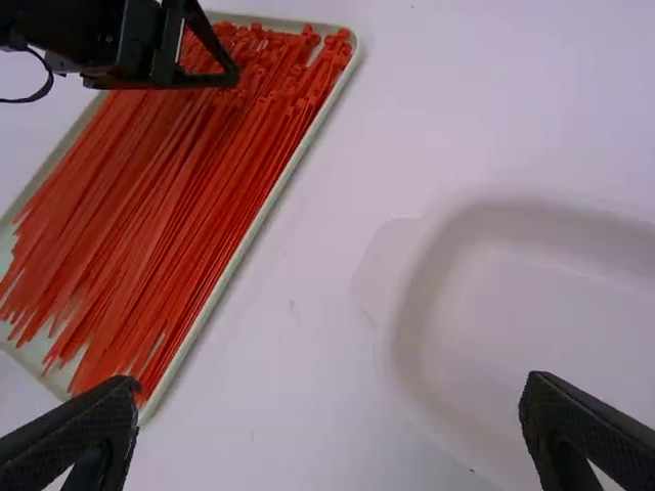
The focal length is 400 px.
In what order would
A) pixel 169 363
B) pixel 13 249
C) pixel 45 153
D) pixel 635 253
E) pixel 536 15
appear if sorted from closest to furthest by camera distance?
pixel 635 253, pixel 169 363, pixel 536 15, pixel 13 249, pixel 45 153

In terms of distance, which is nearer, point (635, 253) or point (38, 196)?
point (635, 253)

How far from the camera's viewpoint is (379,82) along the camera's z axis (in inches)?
13.11

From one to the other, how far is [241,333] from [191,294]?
0.05 m

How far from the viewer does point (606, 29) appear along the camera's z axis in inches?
11.51

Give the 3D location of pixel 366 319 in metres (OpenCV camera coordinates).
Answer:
(0.024, 0.044, 0.257)

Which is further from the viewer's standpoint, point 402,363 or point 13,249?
point 13,249

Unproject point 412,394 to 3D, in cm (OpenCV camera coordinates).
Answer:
(4.2, 7.2, 19.9)

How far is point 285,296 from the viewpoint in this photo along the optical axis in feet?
0.92

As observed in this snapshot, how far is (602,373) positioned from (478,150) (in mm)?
158

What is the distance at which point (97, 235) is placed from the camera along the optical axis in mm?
344

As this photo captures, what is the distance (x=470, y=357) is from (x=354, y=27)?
0.31m

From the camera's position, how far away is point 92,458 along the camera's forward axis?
8.2cm

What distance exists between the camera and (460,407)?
21.8 centimetres

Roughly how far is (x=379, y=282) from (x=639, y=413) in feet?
0.47

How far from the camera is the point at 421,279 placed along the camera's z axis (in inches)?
8.83

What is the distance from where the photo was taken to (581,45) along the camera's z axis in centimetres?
29.3
